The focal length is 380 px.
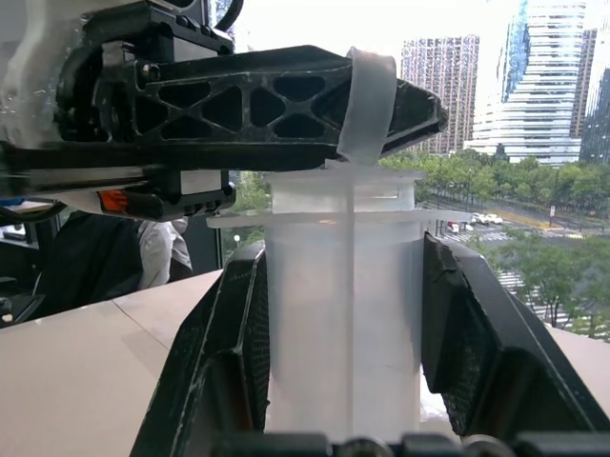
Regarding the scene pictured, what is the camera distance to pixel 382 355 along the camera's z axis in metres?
0.085

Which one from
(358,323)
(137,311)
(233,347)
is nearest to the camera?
(233,347)

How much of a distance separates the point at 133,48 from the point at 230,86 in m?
0.037

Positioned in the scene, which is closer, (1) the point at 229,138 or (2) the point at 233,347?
(2) the point at 233,347

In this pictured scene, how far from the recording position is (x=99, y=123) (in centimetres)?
10.4

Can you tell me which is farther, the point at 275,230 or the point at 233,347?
the point at 275,230

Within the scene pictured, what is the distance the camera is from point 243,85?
3.35 inches

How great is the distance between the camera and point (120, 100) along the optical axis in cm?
9.8

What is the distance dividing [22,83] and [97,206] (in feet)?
0.127

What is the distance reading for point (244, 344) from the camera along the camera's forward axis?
63 mm

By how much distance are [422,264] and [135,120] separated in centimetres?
8.0

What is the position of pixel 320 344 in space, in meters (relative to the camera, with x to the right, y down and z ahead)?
(0.005, 0.027, 0.085)

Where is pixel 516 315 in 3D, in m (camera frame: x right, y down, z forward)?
(0.036, 0.015, 0.063)

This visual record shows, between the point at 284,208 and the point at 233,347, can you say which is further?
the point at 284,208

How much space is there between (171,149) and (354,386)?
0.234 ft

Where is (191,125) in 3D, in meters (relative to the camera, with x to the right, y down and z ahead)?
(-0.026, -0.025, 0.090)

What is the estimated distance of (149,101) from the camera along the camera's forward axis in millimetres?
93

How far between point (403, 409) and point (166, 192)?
84mm

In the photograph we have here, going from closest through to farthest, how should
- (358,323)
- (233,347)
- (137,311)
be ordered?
(233,347), (358,323), (137,311)

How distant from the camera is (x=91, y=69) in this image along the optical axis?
105mm

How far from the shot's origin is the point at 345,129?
0.080 meters

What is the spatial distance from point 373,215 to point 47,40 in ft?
0.328

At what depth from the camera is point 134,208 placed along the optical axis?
11.1cm
